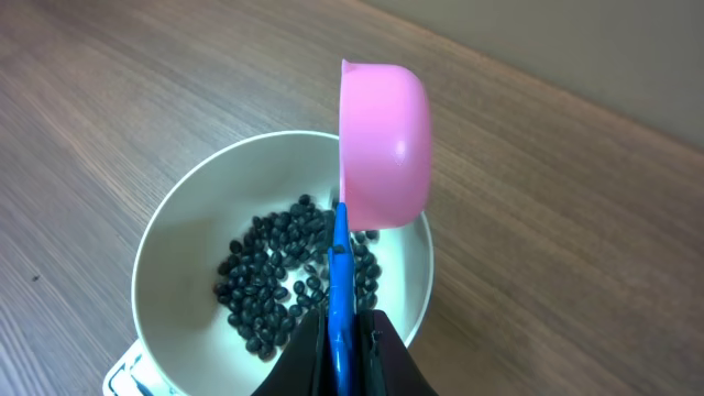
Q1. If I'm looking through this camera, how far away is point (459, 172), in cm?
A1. About 33.5 centimeters.

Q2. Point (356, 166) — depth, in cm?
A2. About 13.1 centimeters from the camera.

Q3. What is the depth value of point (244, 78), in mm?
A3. Roughly 414 millimeters.

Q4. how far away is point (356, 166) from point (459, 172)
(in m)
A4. It's about 0.228 meters.

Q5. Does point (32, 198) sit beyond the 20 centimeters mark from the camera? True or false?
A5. True

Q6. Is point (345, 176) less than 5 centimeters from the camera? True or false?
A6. False

